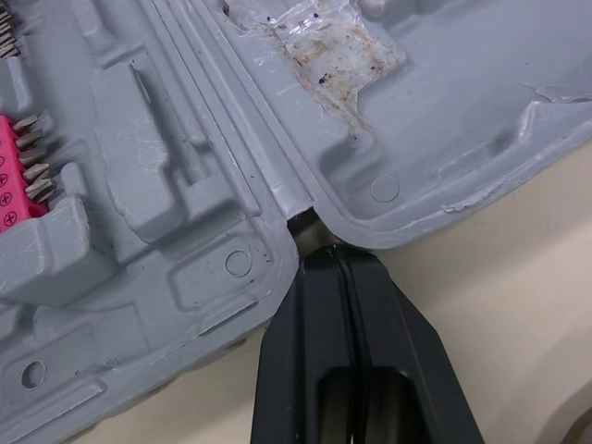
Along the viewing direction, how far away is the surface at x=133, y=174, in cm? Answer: 10.7 centimeters.
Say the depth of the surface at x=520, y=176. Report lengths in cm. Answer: 8.6 centimeters.
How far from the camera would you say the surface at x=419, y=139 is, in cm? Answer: 10.6 centimeters.
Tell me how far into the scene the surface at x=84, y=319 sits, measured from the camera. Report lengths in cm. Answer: 10.6 centimeters.
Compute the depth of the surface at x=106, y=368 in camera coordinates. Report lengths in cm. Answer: 10.0 centimeters.
